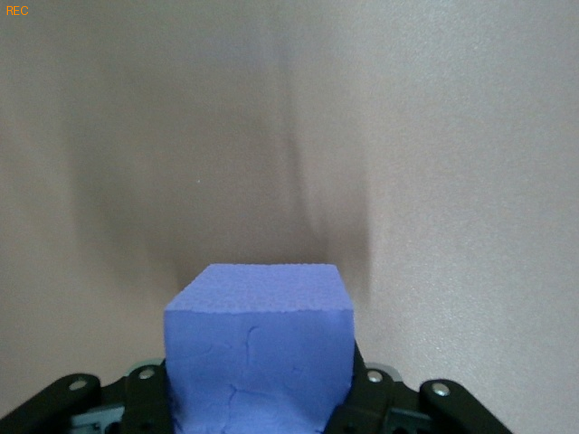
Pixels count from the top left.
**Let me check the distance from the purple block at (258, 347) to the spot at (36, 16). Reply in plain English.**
The 3D distance between the purple block at (258, 347) and the spot at (36, 16) comes to 194 mm.

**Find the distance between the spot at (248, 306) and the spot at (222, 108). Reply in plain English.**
The vector from the spot at (248, 306) to the spot at (222, 108) has a length of 101 mm.

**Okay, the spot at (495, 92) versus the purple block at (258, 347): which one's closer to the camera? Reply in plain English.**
In the comparison between the spot at (495, 92) and the purple block at (258, 347), the closer to the camera is the purple block at (258, 347).

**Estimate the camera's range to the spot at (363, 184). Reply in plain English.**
From the viewpoint of this photo, the spot at (363, 184) is 164 mm away.

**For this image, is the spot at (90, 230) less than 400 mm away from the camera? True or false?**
True

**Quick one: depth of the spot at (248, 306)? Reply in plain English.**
In this image, the depth of the spot at (248, 306) is roughly 110 mm.

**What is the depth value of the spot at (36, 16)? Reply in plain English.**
In camera coordinates, the spot at (36, 16) has a depth of 173 mm.

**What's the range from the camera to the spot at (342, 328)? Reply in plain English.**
Looking through the camera, the spot at (342, 328) is about 108 mm away.

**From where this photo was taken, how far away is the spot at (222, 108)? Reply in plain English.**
Seen from the camera, the spot at (222, 108) lies at a depth of 168 mm.

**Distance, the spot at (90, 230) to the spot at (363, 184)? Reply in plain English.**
In the real scene, the spot at (90, 230) and the spot at (363, 184) are separated by 145 mm, point to point.

